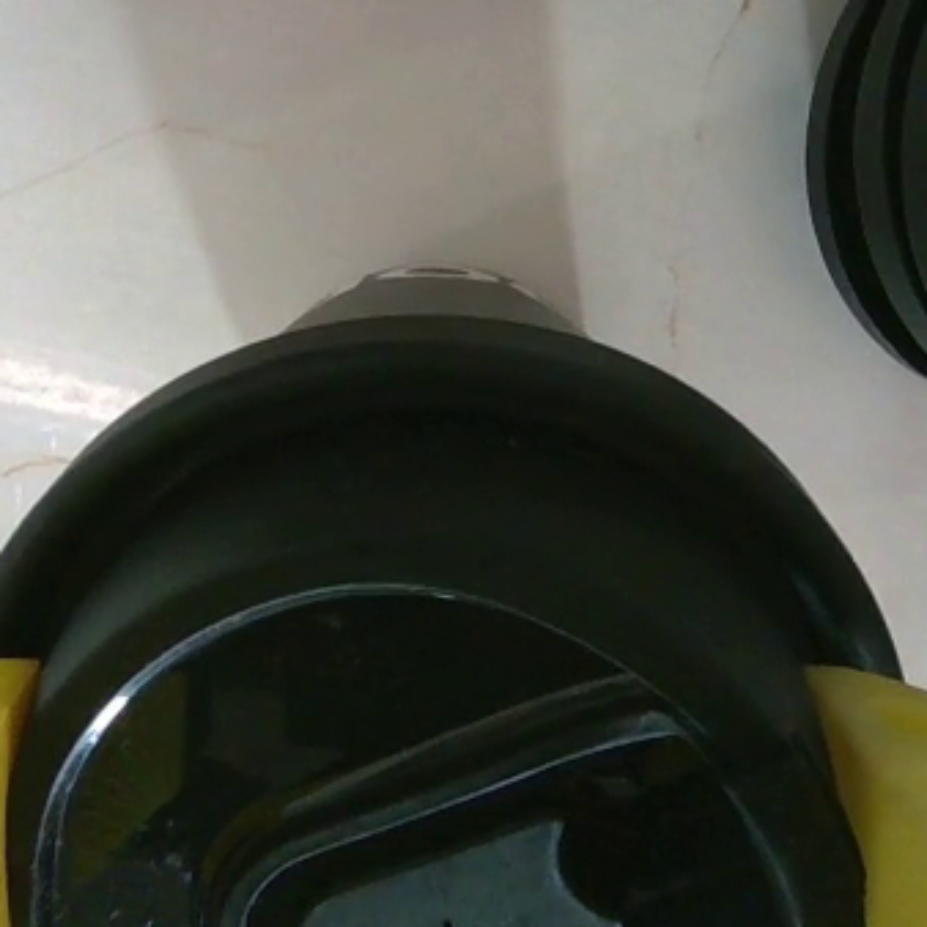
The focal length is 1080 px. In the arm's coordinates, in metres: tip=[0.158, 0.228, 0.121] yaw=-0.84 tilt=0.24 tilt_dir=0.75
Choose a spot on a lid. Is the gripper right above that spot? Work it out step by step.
Lid: at (442, 783)
Where the gripper would land: (424, 728)
Error right in the image ≈ 0.002 m
Error up in the image ≈ 0.005 m (as if seen from straight overhead; perspective puts the point's pixel below the landing spot)
Image right, in the arm's axes = (cos(yaw), sin(yaw)) = (cos(-0.84), sin(-0.84)) = (0.667, -0.745)
Image up, in the arm's axes = (-sin(yaw), cos(yaw)) = (0.745, 0.667)
Move = error right × image right + error up × image up = 0.002 × (0.667, -0.745) + 0.005 × (0.745, 0.667) = (0.005, 0.002) m
Goal = tip + move = (0.158, 0.228) + (0.005, 0.002) = (0.163, 0.230) m
Distance to move = √(0.005² + 0.002²) = 0.005 m
Lined up (within 0.02 m)? 0.005 < 0.02, so yes
